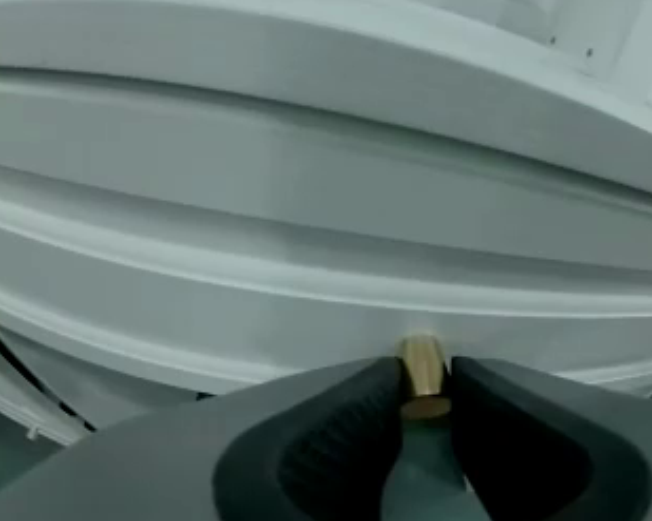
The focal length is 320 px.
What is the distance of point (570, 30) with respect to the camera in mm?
363

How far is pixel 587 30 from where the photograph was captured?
32.3cm

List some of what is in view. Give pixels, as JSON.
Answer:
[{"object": "drawer", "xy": [279, 222]}]

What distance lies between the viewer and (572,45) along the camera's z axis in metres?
0.363

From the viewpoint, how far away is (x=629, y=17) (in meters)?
0.236

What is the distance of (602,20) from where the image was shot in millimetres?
287
